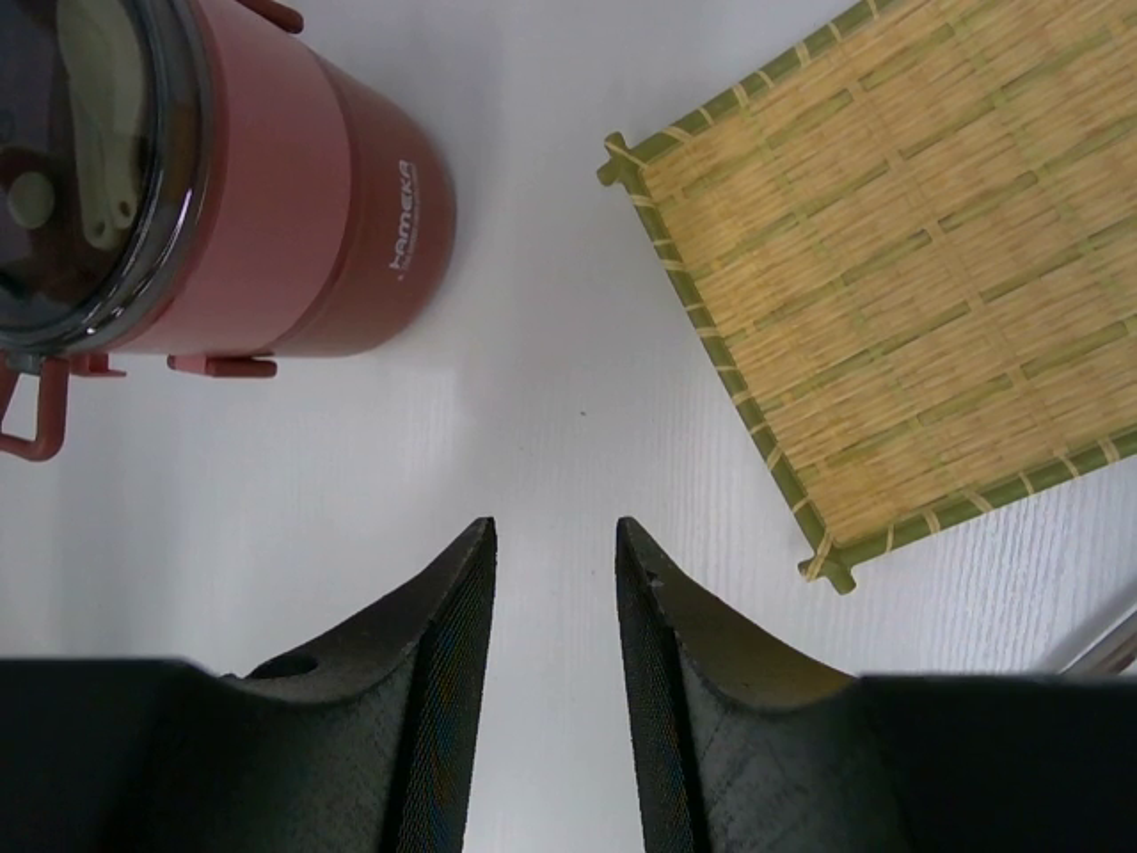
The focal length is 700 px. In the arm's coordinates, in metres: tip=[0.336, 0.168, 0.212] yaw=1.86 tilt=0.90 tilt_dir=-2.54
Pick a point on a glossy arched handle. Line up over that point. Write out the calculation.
Glossy arched handle: at (38, 448)
Going straight down, the gripper lands at: (704, 464)
Gap right in the image ≈ -0.196 m
Gap up in the image ≈ 0.010 m
Image right, in the arm's axes = (cos(yaw), sin(yaw)) = (cos(1.86), sin(1.86)) = (-0.285, 0.958)
Image up, in the arm's axes = (-sin(yaw), cos(yaw)) = (-0.958, -0.285)
Move = gap right * image right + gap up * image up = -0.196 * (-0.285, 0.958) + 0.010 * (-0.958, -0.285) = (0.046, -0.191) m
Goal = tip + move = (0.336, 0.168) + (0.046, -0.191) = (0.382, -0.023) m
Distance to move = sqrt(0.046^2 + (-0.191)^2) = 0.196 m
Already lined up (within 0.02 m)? 0.196 >= 0.02, so no
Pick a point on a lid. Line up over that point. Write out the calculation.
Lid: at (103, 80)
Going straight down, the gripper lands at: (704, 464)
Gap right in the image ≈ -0.169 m
Gap up in the image ≈ 0.132 m
Image right, in the arm's axes = (cos(yaw), sin(yaw)) = (cos(1.86), sin(1.86)) = (-0.285, 0.958)
Image up, in the arm's axes = (-sin(yaw), cos(yaw)) = (-0.958, -0.285)
Move = gap right * image right + gap up * image up = -0.169 * (-0.285, 0.958) + 0.132 * (-0.958, -0.285) = (-0.078, -0.200) m
Goal = tip + move = (0.336, 0.168) + (-0.078, -0.200) = (0.258, -0.032) m
Distance to move = sqrt((-0.078)^2 + (-0.200)^2) = 0.215 m
Already lined up (within 0.02 m)? 0.215 >= 0.02, so no
